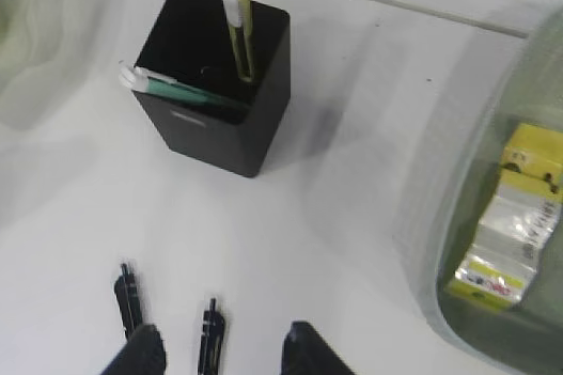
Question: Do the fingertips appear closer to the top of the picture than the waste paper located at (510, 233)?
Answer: no

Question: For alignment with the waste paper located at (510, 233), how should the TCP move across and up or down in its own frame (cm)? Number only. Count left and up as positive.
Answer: -18.2, -6.3

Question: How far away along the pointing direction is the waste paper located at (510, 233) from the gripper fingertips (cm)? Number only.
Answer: 18.8

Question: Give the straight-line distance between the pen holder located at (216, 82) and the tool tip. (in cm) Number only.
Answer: 30.8

